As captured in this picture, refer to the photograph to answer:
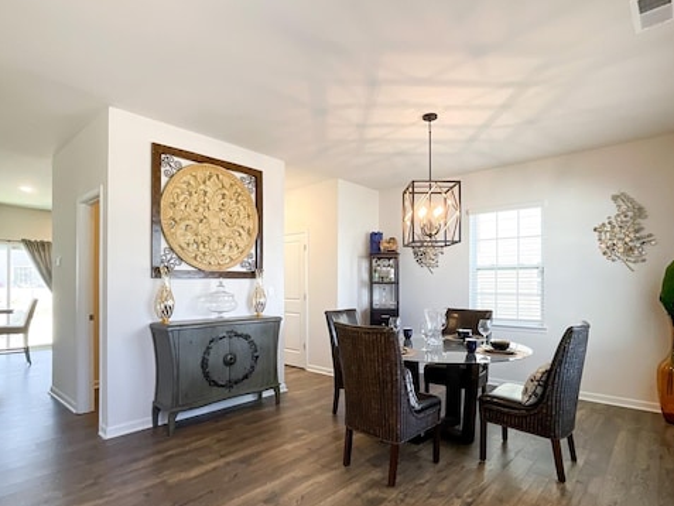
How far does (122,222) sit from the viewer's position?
3.37 m

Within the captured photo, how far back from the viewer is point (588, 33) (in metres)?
2.32

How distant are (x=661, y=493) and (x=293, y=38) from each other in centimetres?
343

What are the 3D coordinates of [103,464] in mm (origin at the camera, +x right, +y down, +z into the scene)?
(-1614, 1464, 2717)

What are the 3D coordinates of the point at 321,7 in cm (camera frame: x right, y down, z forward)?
(-8, -125, 211)

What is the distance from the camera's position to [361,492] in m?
2.36

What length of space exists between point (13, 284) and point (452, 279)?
7812 millimetres

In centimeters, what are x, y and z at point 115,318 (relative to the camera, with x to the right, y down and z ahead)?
(-184, 55, 330)

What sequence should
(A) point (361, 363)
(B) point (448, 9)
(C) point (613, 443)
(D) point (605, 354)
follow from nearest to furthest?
(B) point (448, 9)
(A) point (361, 363)
(C) point (613, 443)
(D) point (605, 354)

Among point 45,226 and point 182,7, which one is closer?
point 182,7

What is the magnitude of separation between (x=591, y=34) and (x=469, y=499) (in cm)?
274

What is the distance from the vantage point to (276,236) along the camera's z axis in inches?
181

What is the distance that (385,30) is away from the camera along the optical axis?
2.28 metres

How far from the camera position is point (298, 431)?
3.34 meters

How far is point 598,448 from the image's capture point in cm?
300

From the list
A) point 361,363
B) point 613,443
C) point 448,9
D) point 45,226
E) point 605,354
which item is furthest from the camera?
point 45,226

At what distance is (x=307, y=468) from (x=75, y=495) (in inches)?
54.8

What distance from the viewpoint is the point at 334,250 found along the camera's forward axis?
214 inches

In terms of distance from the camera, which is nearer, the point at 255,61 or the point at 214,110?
the point at 255,61

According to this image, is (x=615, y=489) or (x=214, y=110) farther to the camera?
(x=214, y=110)

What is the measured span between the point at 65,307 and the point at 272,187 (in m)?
2.47

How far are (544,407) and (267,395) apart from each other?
2.84 metres

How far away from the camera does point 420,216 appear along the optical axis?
11.4ft
